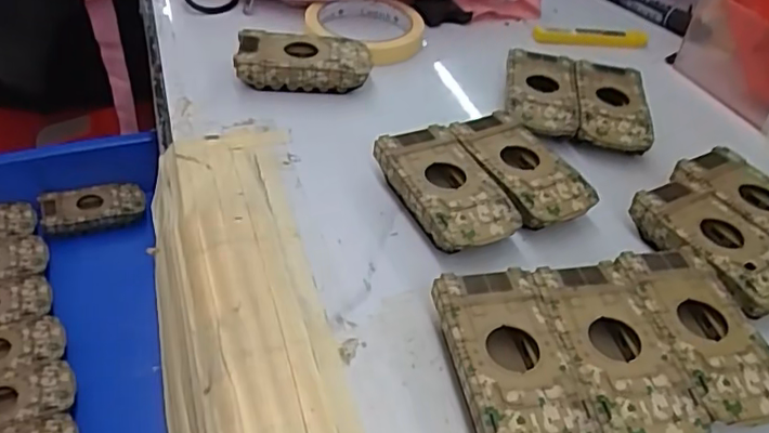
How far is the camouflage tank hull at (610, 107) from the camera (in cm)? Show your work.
Edge pixels: (614, 66), (614, 150)
Real size ≈ 6.1 cm
Size in pixels = 150 − 66 = 84 px
Focal length ≈ 640 px
Depth = focal length × real size / size in pixels = 640 × 6.1 / 84 = 46.5 cm
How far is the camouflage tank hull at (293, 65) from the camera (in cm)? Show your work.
Edge pixels: (233, 57), (371, 69)
Real size ≈ 10.3 cm
Size in pixels = √((371 − 233)² + (69 − 57)²) = 139 px
Depth = focal length × real size / size in pixels = 640 × 10.3 / 139 = 47.4 cm
